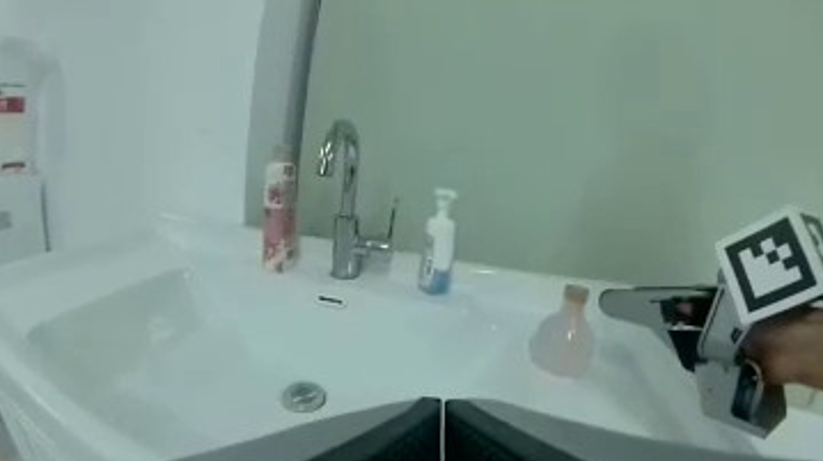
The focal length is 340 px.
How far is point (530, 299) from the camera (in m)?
0.58
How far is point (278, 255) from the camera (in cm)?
56.1
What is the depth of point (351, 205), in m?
0.57
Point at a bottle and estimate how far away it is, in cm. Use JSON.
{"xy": [436, 258], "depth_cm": 53.8}
